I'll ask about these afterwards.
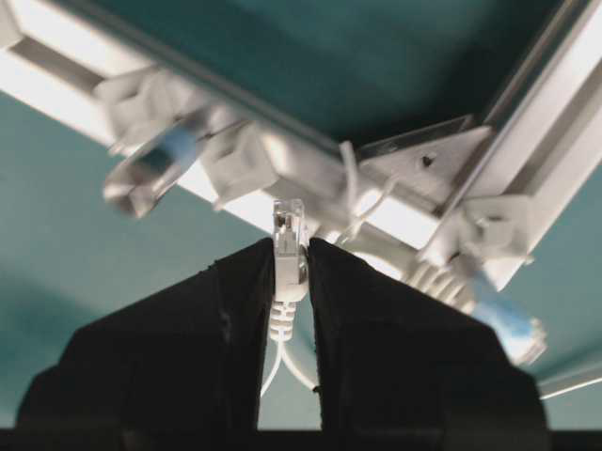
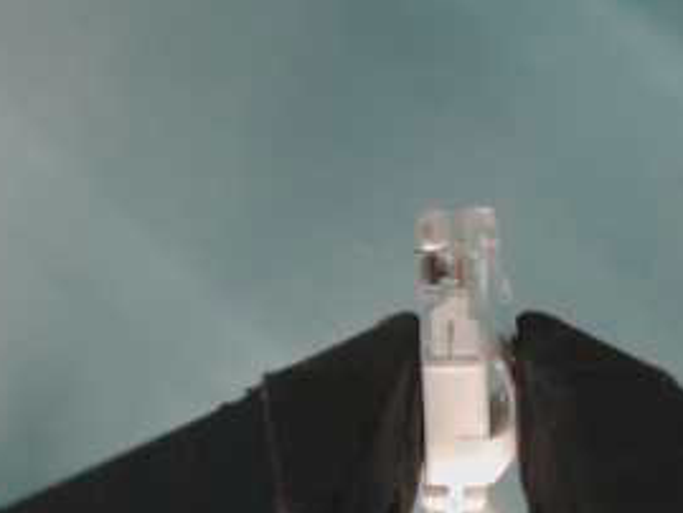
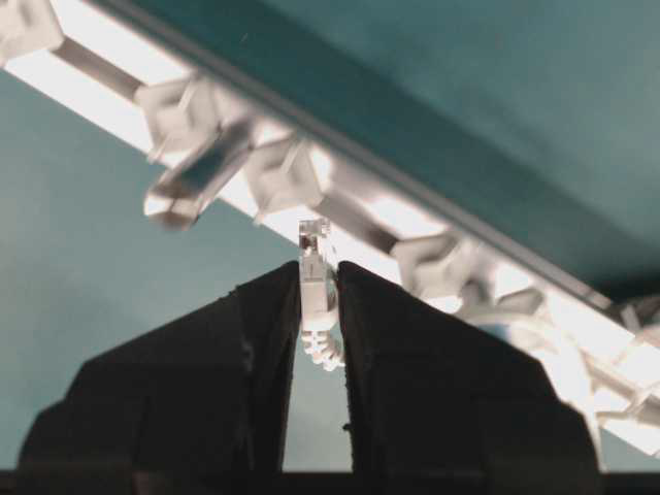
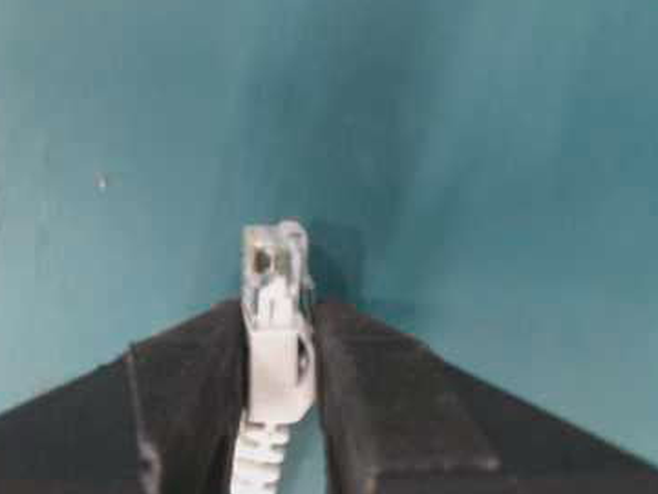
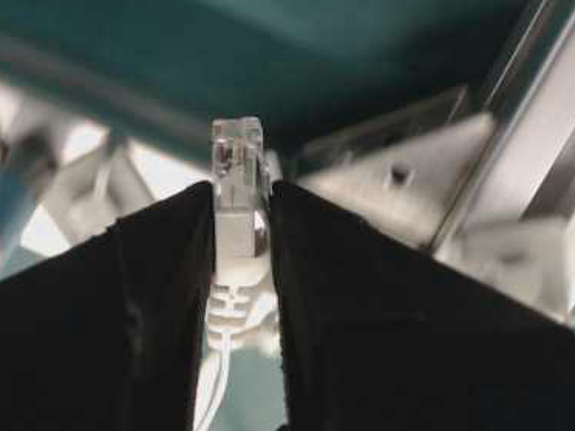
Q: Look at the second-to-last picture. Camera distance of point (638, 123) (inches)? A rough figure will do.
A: 7 inches
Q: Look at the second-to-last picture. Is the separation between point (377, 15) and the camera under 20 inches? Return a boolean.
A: true
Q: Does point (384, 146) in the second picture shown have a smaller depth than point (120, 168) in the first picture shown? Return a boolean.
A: false
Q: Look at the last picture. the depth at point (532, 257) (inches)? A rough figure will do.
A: 8 inches
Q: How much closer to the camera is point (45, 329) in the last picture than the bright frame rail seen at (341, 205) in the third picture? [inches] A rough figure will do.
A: 4 inches
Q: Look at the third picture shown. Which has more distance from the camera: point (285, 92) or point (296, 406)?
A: point (296, 406)
